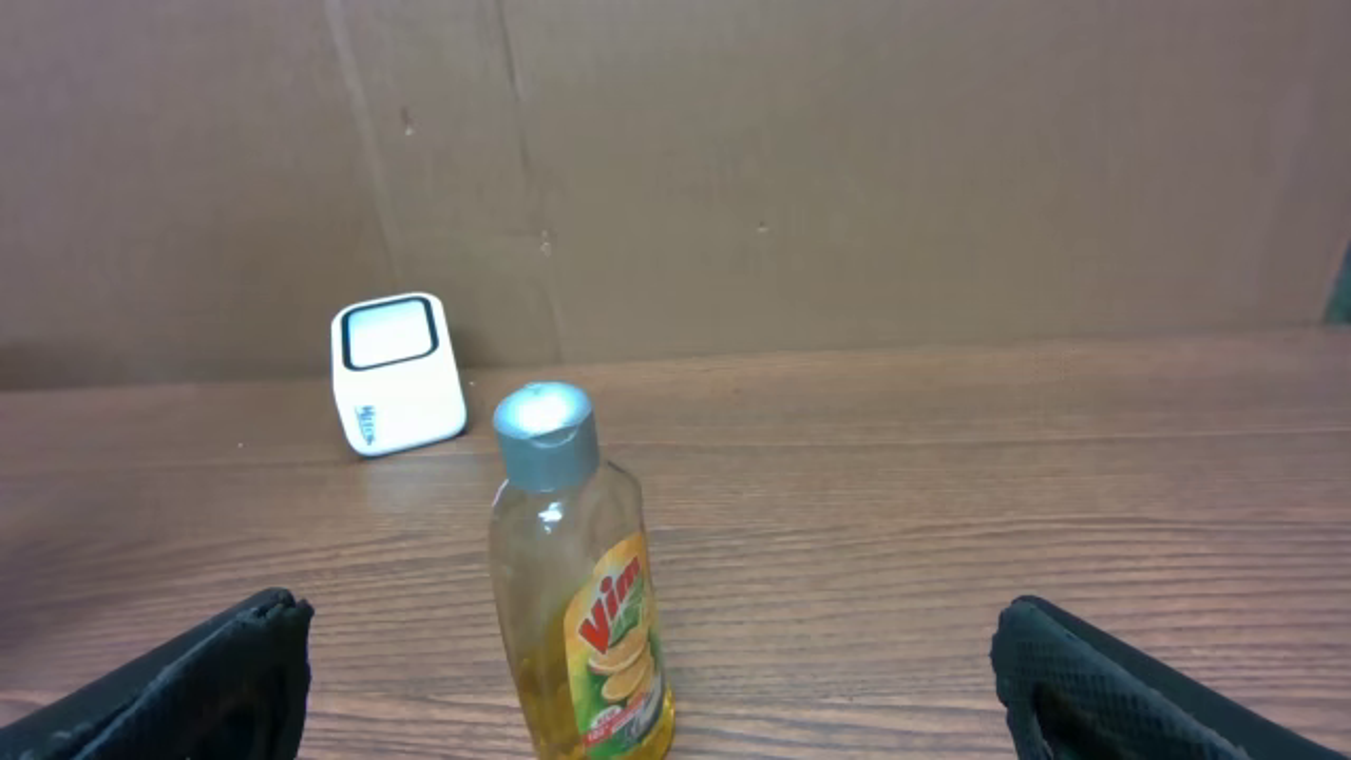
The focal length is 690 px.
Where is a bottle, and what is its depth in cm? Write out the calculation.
Position in the image: (575, 594)
Endpoints: (495, 586), (647, 563)
Apparent span = √((647 - 495)² + (586 - 563)²) = 154 px
Actual span ≈ 5.3 cm
Distance from the camera = focal length · actual span / apparent span = 690 · 5.3 / 154 = 23.7 cm
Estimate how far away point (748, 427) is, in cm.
51.4
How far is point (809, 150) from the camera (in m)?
0.55
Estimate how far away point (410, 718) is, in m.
0.31
